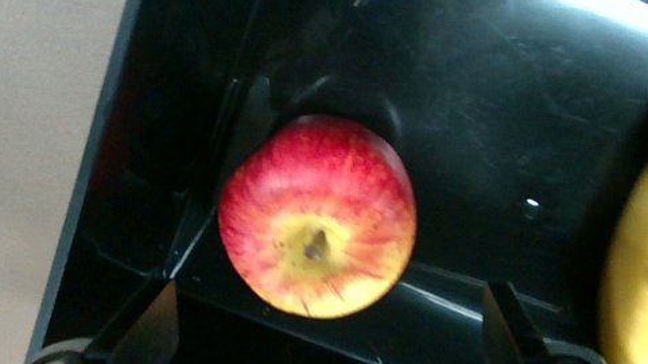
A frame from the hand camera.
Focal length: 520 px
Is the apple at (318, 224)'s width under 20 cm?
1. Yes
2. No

1.

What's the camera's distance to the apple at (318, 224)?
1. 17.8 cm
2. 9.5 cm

1.

